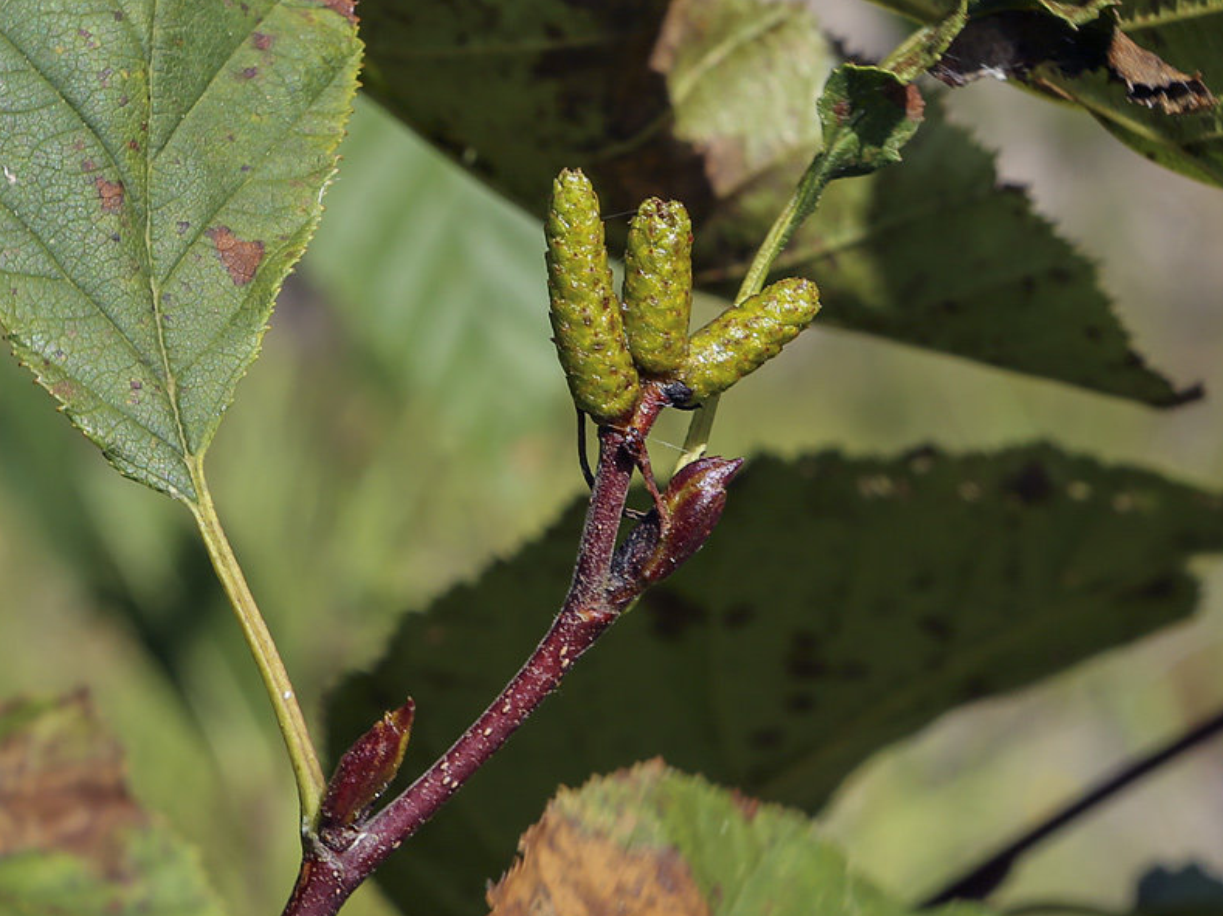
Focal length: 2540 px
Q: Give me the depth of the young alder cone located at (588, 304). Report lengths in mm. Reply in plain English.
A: Close to 145 millimeters.
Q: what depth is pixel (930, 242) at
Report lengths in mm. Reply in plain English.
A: 202 millimeters from the camera.
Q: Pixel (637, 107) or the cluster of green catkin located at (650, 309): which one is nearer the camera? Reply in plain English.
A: The cluster of green catkin located at (650, 309) is nearer the lens.
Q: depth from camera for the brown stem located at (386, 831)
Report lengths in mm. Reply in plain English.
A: About 148 millimeters from the camera.
